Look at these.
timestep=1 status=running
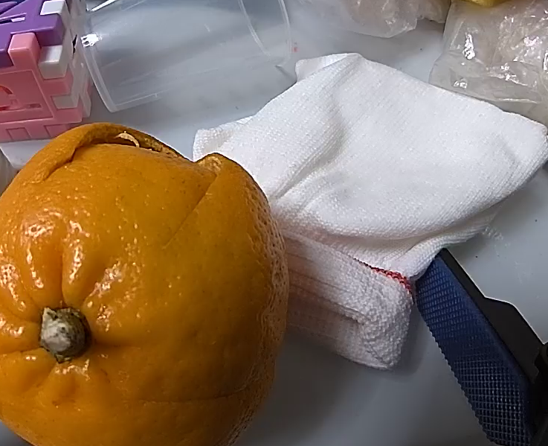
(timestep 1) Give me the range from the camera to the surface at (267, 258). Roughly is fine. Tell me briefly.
76mm or so.
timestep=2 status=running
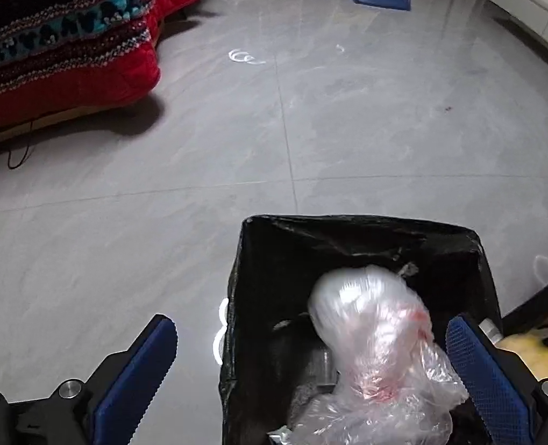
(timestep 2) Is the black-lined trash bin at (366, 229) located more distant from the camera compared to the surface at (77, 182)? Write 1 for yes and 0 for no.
0
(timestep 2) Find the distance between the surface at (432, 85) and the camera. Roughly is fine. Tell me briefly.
Maybe 1069mm.
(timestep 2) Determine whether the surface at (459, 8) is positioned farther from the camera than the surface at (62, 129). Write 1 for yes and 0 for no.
1
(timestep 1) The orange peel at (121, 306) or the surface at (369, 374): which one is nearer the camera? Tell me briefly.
Closer: the orange peel at (121, 306)
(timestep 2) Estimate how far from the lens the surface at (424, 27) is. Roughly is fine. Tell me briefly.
The surface at (424, 27) sits about 1483mm away.
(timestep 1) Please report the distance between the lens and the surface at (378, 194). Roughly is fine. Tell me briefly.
Looks like 111mm.
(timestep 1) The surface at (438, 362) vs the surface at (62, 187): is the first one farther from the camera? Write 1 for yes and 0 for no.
1
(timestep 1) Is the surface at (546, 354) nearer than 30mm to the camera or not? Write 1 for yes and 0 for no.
0
